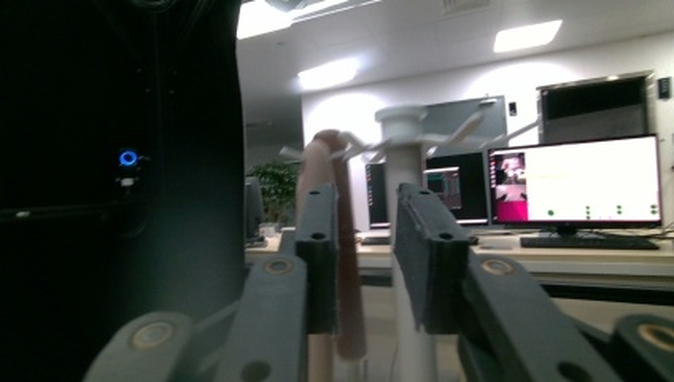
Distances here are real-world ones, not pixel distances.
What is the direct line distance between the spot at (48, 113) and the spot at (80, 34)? 34.8 cm
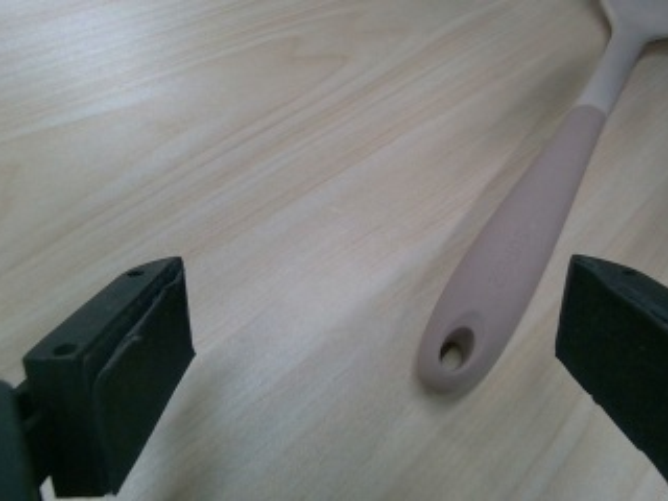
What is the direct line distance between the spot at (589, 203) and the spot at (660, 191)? 3.7 cm
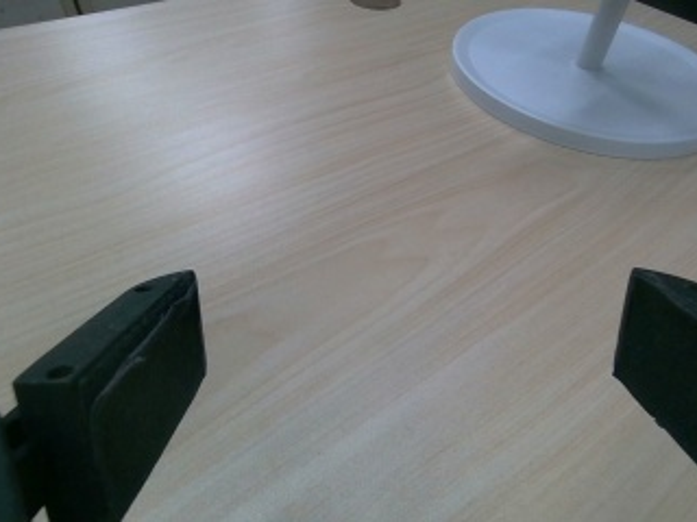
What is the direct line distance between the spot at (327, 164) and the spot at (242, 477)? 17.5 cm
